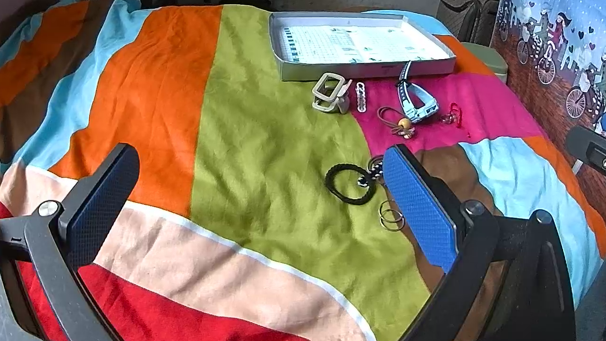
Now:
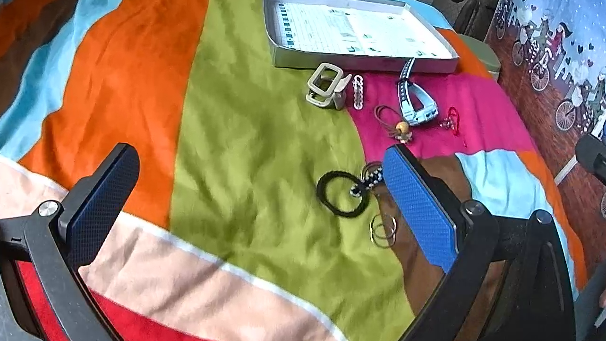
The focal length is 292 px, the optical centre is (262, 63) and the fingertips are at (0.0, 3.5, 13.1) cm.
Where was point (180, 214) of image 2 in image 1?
[200, 205]
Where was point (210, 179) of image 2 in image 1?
[227, 174]
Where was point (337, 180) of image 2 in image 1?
[344, 172]
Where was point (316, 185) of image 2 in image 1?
[324, 177]
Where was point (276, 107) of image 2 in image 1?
[285, 115]
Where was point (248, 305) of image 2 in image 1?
[263, 285]
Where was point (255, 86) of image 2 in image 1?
[264, 97]
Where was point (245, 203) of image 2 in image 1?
[259, 194]
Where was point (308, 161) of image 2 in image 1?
[315, 159]
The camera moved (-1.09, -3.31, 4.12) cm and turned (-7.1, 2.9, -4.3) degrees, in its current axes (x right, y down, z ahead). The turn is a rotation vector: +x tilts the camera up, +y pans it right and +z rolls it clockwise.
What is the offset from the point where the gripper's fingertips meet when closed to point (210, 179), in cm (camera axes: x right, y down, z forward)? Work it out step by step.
Match in image 1: (227, 174)
Lens distortion: small
Corrected for the turn = (227, 174) rotated by (7.1, -2.9, 4.3) degrees = (207, 132)
Shift in y = 132 − 179 = -47 px
Pixels from centre = 132 − 63 = 69 px
Depth = (focal length × move down − pixels from centre × move ahead) / shift = (292 × (-3.31) − 69 × 4.12) / (-47) = (-966.52 − 284.28) / (-47) = -1250.8 / (-47) = 26.6 cm
Right of the camera ≈ -5.1 cm
Down from the camera ≈ 11.3 cm
From the fingertips = (right, down, depth) − fingertips = (-5.1, 11.3, 26.6) − (0.0, 3.5, 13.1) = (-5.1, 7.8, 13.5) cm
Between the fingers? no
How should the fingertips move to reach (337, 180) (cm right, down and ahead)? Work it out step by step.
Match in image 1: (344, 172)
Lens distortion: small
Corrected for the turn = (344, 172) rotated by (7.1, -2.9, 4.3) degrees = (319, 136)
Shift in y = 136 − 180 = -44 px
Pixels from centre = 136 − 63 = 73 px
Depth = (focal length × move down − pixels from centre × move ahead) / shift = (292 × (-3.31) − 73 × 4.12) / (-44) = (-966.52 − 300.76) / (-44) = -1267.28 / (-44) = 28.8 cm
Right of the camera ≈ 8.1 cm
Down from the camera ≈ 12.6 cm
From the fingertips = (right, down, depth) − fingertips = (8.1, 12.6, 28.8) − (0.0, 3.5, 13.1) = (8.1, 9.1, 15.7) cm
Between the fingers? no
